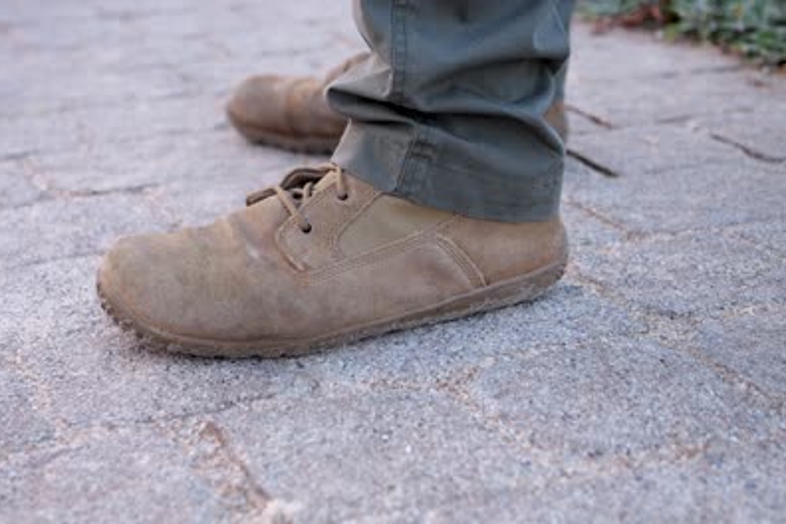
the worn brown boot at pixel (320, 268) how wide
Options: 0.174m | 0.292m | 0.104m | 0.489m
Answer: 0.104m
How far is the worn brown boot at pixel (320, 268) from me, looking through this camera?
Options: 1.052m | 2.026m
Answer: 1.052m
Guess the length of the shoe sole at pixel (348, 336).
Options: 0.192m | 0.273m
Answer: 0.273m
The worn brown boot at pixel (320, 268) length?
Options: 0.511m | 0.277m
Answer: 0.277m
